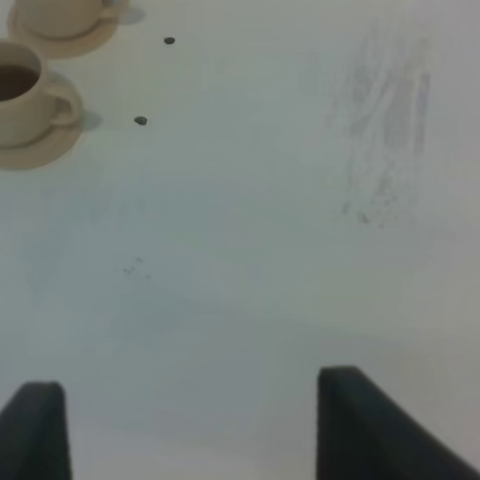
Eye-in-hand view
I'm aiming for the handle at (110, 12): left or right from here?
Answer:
Left.
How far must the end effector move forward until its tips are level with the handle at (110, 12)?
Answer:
43.2 cm.
